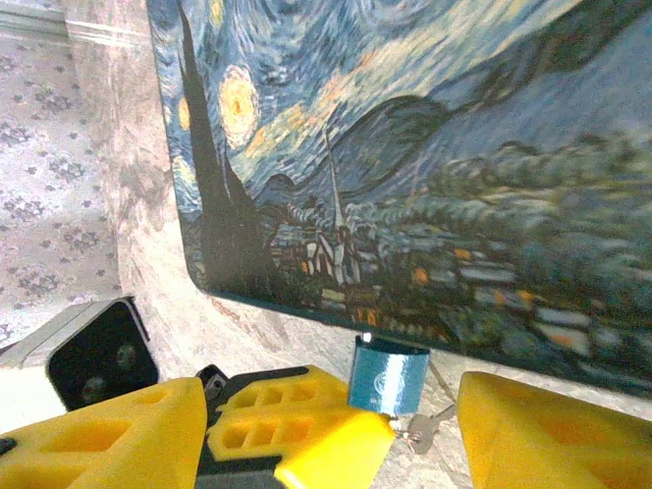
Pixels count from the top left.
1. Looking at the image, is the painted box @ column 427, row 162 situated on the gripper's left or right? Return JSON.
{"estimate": "right"}
